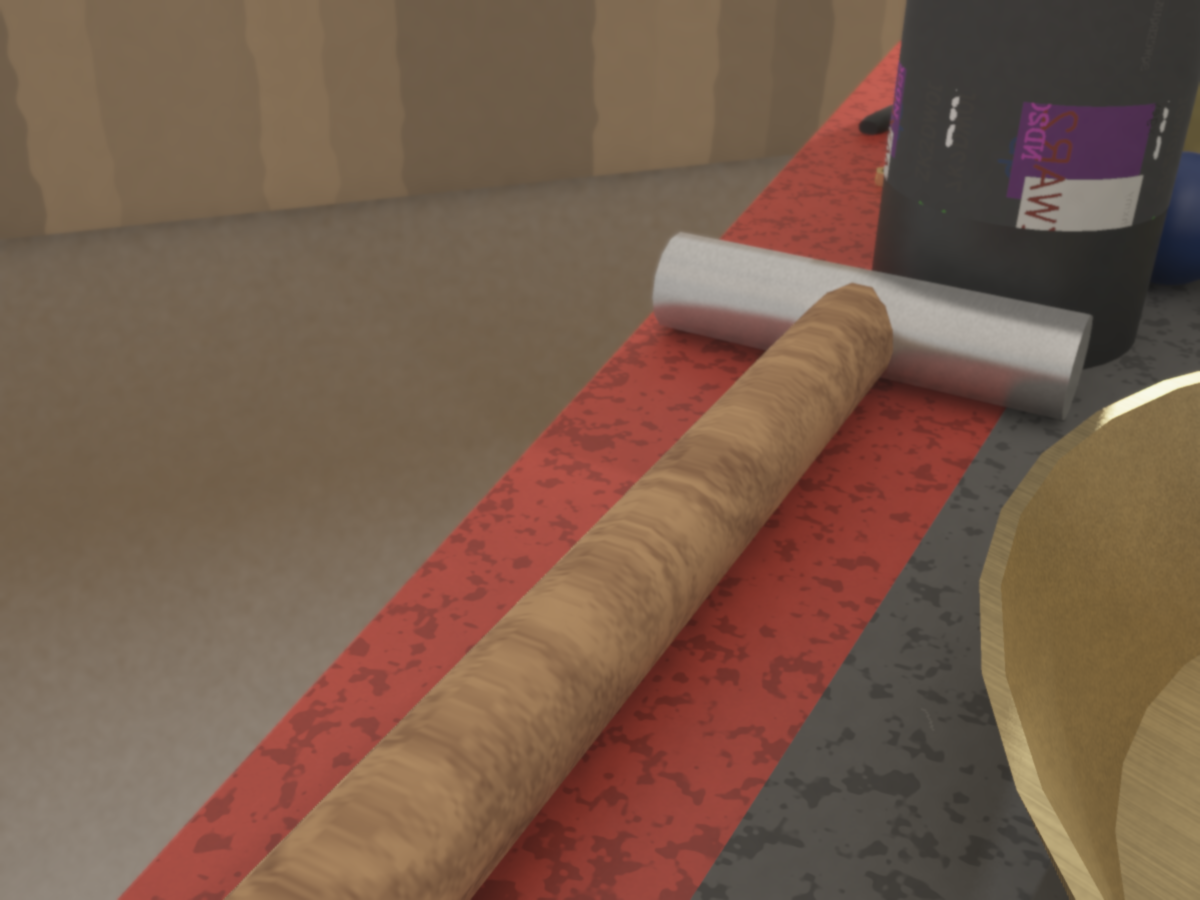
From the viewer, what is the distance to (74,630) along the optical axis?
5.726ft

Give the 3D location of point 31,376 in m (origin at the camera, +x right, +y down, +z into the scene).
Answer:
(-1.051, -0.136, 2.385)

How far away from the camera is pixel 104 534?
6.378 feet

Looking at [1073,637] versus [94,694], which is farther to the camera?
[94,694]

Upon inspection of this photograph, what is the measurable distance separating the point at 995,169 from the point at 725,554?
0.460 ft

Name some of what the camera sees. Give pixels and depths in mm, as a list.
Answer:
- hammer [655,557]: 227 mm

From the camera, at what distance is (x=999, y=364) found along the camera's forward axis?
313 millimetres

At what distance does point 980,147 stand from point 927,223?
0.085 feet

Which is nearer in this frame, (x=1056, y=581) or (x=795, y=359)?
(x=1056, y=581)

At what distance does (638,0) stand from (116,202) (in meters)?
1.37

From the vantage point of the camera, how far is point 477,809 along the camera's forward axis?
0.588 feet

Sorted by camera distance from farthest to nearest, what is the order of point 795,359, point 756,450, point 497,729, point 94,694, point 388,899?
1. point 94,694
2. point 795,359
3. point 756,450
4. point 497,729
5. point 388,899

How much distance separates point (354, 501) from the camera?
203.4 cm

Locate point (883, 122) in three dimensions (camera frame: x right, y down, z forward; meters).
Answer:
(0.116, -0.134, 0.530)

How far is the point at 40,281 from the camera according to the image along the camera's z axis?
2.77 metres

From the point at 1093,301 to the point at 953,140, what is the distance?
2.23 inches

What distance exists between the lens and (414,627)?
24.8 cm

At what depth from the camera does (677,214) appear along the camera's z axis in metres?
3.19
